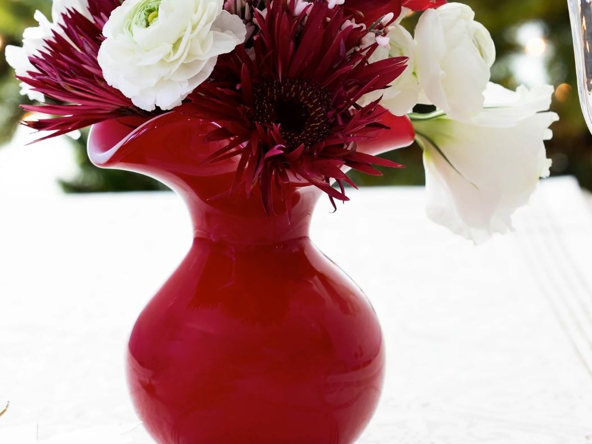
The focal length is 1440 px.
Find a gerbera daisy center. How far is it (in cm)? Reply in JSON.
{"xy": [293, 110], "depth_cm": 64.8}
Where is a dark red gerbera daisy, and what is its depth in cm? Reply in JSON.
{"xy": [296, 100], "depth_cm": 64.7}
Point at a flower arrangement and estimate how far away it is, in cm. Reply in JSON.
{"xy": [281, 50], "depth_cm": 64.2}
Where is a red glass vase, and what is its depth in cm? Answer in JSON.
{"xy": [246, 318], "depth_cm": 70.4}
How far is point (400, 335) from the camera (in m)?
0.955
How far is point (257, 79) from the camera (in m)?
0.650
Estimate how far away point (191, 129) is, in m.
0.689
